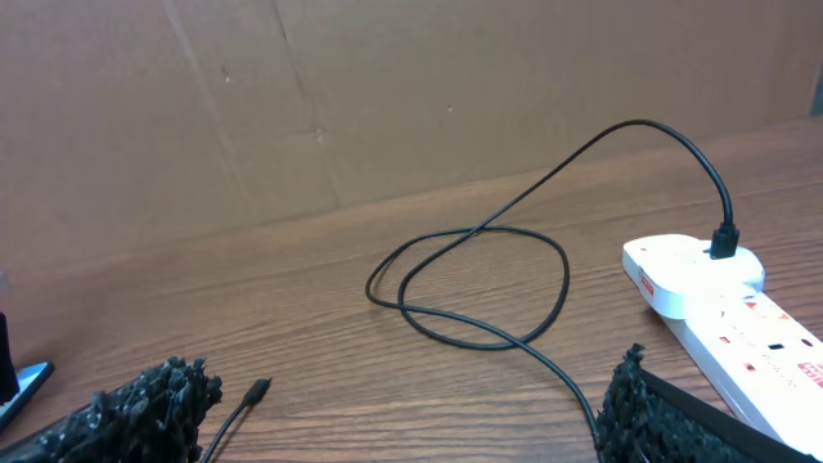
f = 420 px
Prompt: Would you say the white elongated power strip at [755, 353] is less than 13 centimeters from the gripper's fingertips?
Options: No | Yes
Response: No

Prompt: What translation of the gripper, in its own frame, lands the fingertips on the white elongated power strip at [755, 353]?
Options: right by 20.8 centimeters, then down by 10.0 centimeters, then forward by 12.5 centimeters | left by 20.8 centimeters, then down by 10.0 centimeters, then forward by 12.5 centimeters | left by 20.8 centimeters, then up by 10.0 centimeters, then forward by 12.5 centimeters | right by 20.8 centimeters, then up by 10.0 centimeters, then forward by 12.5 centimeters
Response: right by 20.8 centimeters, then down by 10.0 centimeters, then forward by 12.5 centimeters

